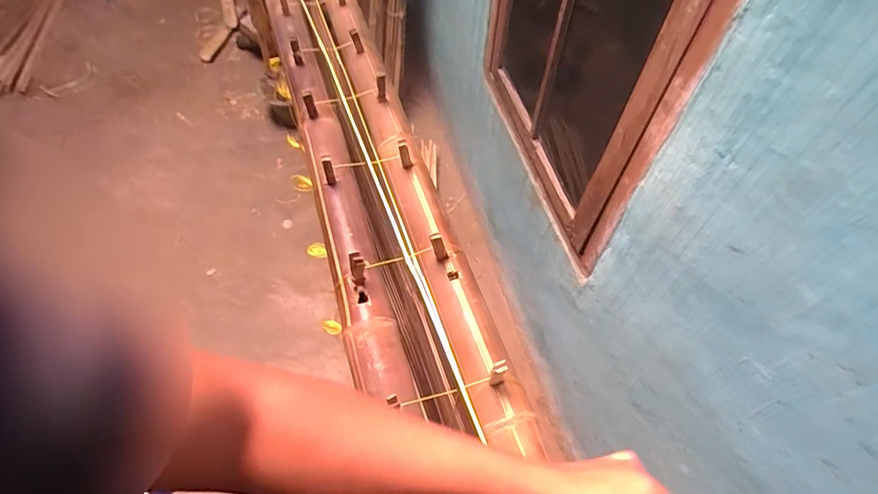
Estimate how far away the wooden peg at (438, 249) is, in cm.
66.5
